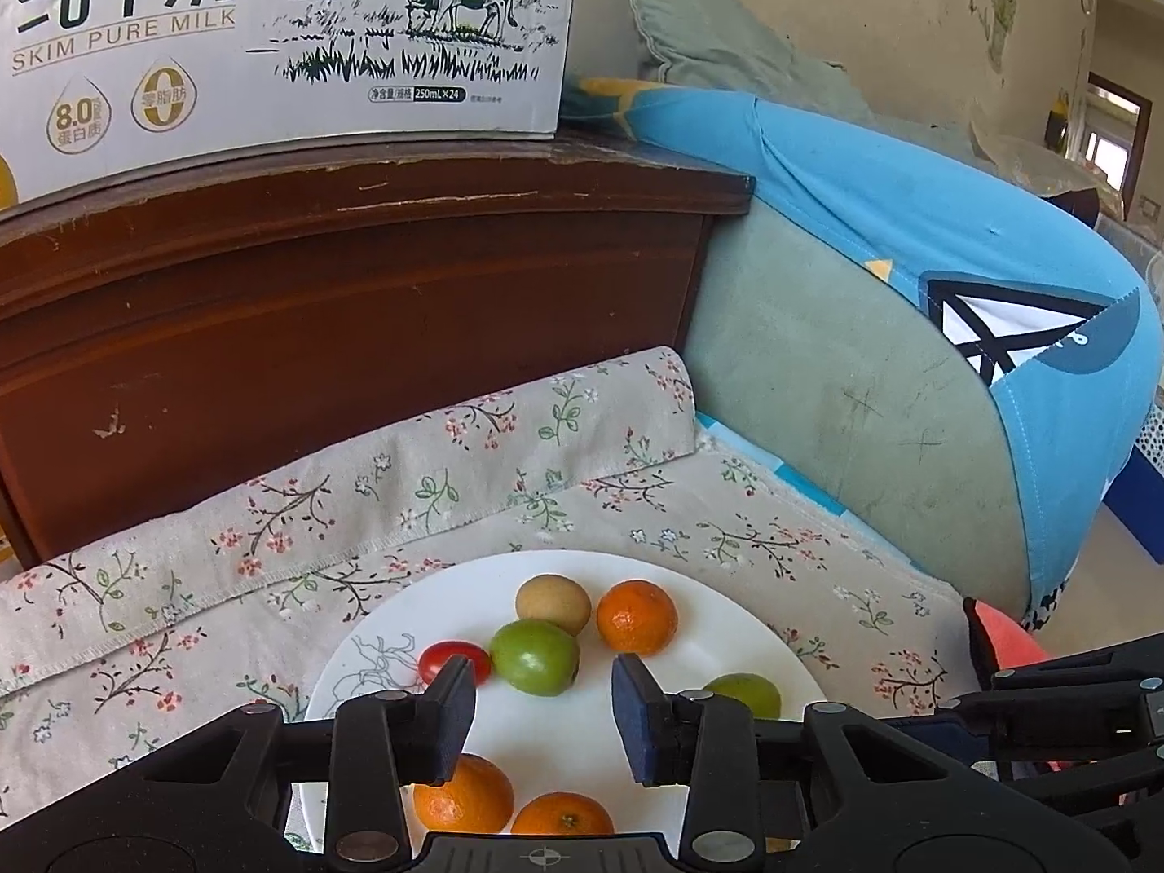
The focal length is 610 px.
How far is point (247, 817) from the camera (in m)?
0.06
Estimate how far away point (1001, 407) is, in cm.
26.3
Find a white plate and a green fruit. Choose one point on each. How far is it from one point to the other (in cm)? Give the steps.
White plate: pixel (553, 744), depth ≈ 21.3 cm
Green fruit: pixel (535, 656), depth ≈ 21.7 cm
Difference across the image ≈ 3.4 cm
Depth difference = 21.7 - 21.3 = 0.4 cm
Distance = sqrt(difference across the image^2 + depth difference^2) = sqrt(3.4^2 + 0.4^2) = 3.4 cm
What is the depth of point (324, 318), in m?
0.25
